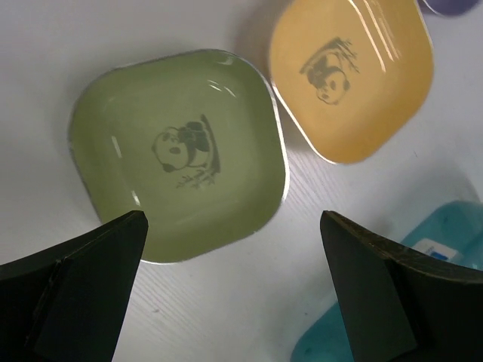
Query: Is the green plate located at (176, 141) positioned to the left or right of the gripper in this frame? Tell me briefly.
Result: With the gripper as reference, the green plate located at (176, 141) sits to the left.
Query: if the hand moves 200 millimeters straight ahead, does it still fall short of the green plate located at (176, 141)
(Y/N)
Result: N.
